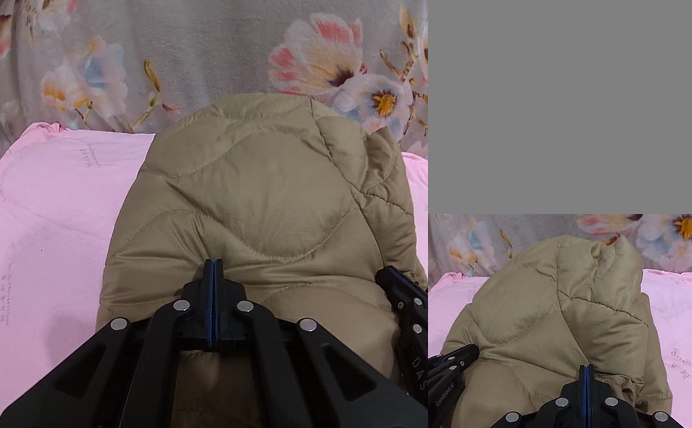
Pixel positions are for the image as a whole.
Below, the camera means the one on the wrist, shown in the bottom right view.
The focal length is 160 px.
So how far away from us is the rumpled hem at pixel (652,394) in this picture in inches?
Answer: 3.8 inches
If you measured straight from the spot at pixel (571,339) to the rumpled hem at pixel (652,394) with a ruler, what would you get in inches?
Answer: 3.1 inches
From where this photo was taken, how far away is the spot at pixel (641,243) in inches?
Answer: 12.4 inches
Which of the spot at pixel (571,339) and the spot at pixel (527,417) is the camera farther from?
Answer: The spot at pixel (571,339)
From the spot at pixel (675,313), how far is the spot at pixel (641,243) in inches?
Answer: 7.9 inches
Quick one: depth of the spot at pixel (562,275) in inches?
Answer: 6.3 inches
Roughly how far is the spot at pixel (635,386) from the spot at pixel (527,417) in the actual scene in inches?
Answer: 3.1 inches
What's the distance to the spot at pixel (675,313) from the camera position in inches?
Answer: 8.6 inches
